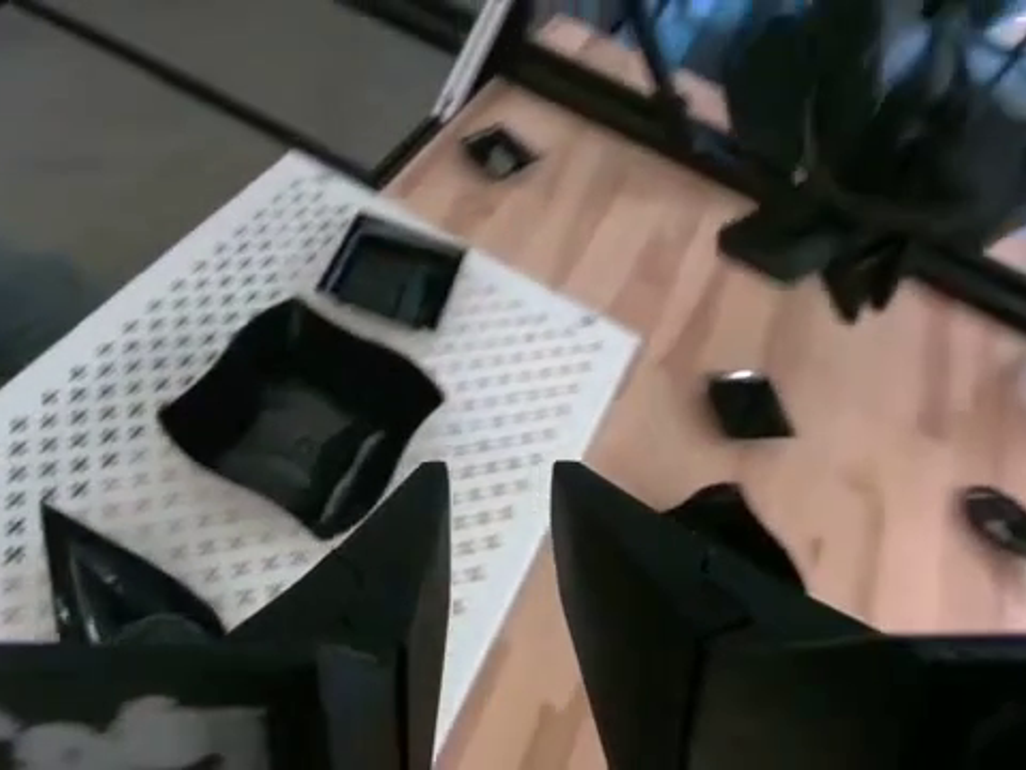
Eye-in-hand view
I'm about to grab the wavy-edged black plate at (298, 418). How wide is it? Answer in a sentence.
The width across the wavy-edged black plate at (298, 418) works out to 8.2 cm.
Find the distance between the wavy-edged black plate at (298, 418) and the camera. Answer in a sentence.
The wavy-edged black plate at (298, 418) is at a depth of 30.6 cm.
